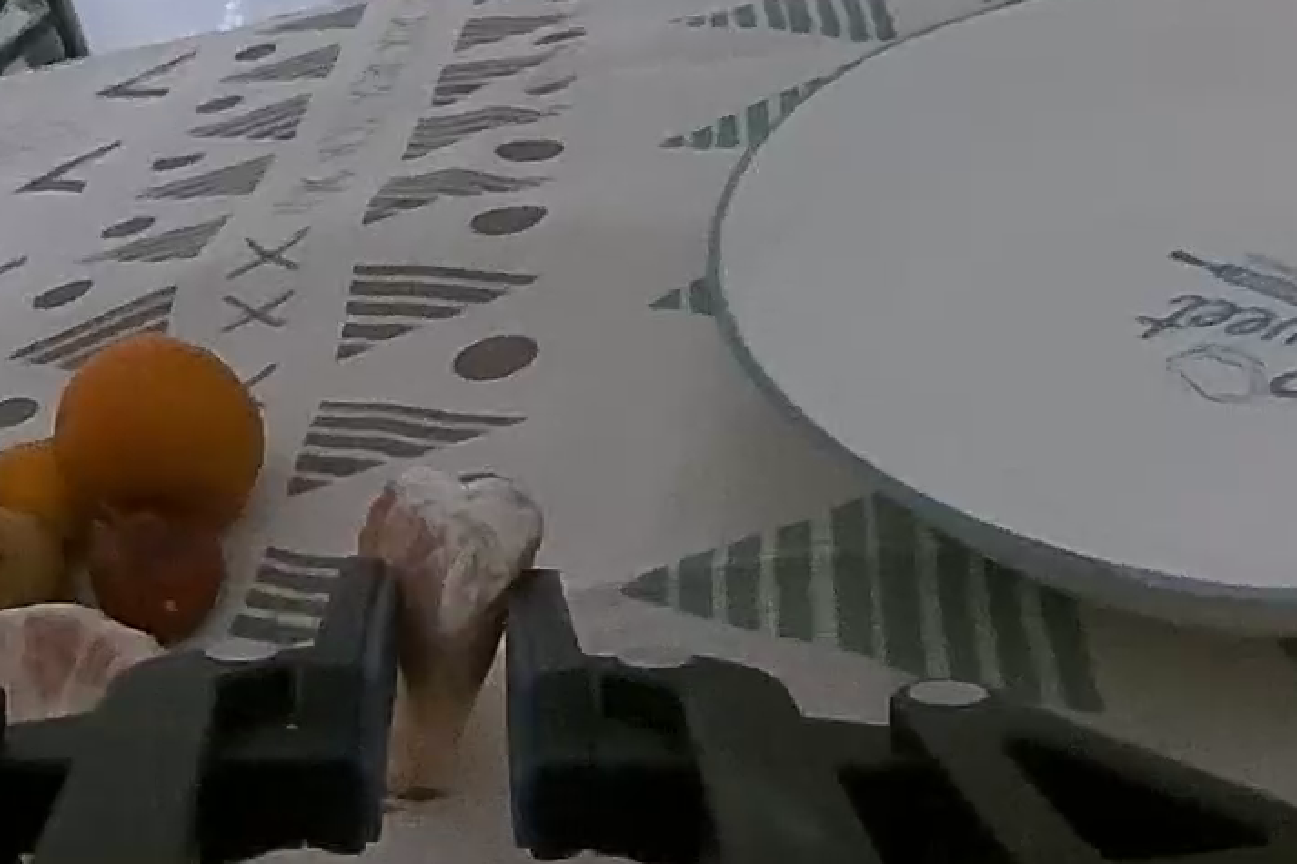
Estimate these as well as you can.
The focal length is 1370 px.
Input: the move from the white plate located at [1246, 302] to the orange fruit located at [155, 417] in camera left/right, up/down, forward/back?
Output: left: 216 millimetres, then down: 21 millimetres, then forward: 12 millimetres
Input: Is the orange fruit located at [155, 417] narrow enough to fit between gripper fingers that open to 83 millimetres?
Output: yep
